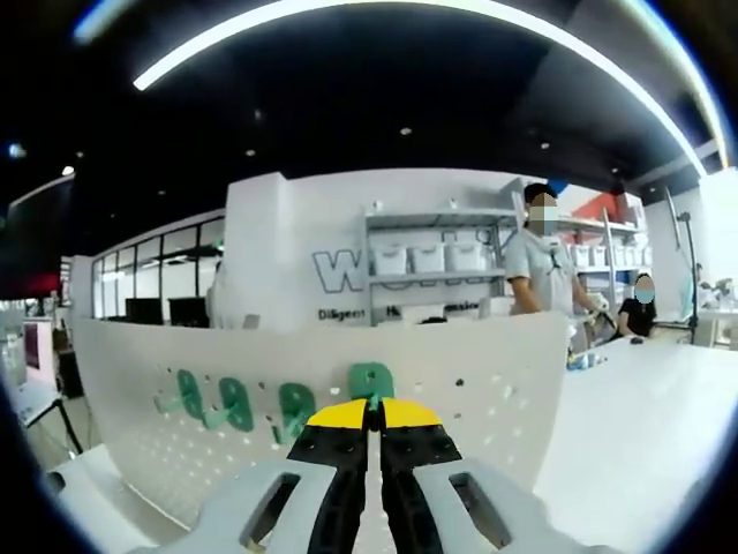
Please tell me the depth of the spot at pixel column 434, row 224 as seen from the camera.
241.6cm

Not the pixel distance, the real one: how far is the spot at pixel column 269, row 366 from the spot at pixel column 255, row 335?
2.2cm

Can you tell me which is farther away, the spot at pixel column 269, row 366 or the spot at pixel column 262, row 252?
the spot at pixel column 262, row 252

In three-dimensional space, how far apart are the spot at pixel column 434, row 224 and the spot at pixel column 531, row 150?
163.6cm

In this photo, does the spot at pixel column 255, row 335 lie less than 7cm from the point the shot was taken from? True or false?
false

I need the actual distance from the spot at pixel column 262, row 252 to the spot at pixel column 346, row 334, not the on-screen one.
263.4cm

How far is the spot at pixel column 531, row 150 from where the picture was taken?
215.7cm

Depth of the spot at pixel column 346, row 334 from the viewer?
14.2cm

